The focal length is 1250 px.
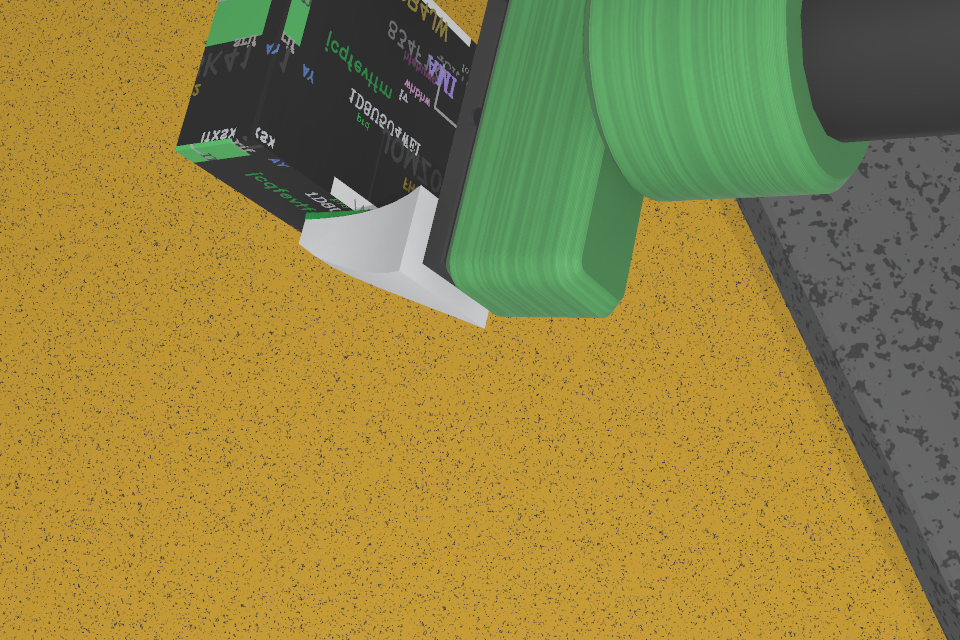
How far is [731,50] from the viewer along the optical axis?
0.243 m

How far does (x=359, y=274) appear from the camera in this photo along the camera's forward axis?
309 mm

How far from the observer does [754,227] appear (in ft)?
1.449

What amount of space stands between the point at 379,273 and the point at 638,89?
0.252ft

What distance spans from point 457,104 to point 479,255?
9.8 cm

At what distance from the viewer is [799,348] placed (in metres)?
1.102

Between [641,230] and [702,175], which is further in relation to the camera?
[641,230]

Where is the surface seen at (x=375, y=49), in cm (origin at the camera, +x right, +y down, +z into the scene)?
(-2.8, -7.1, 33.0)

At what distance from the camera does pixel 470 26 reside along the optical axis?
3.877ft

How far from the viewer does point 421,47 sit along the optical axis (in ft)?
1.139

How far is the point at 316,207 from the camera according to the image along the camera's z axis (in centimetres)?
32.4

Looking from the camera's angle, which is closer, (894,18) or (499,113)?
(894,18)

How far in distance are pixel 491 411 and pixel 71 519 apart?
1.226 feet

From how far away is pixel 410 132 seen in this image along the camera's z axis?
342 mm

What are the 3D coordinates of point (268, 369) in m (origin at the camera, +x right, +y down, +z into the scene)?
(-0.187, 0.044, 1.106)

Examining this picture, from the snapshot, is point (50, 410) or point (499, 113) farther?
point (50, 410)

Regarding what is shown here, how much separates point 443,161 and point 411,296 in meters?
0.062
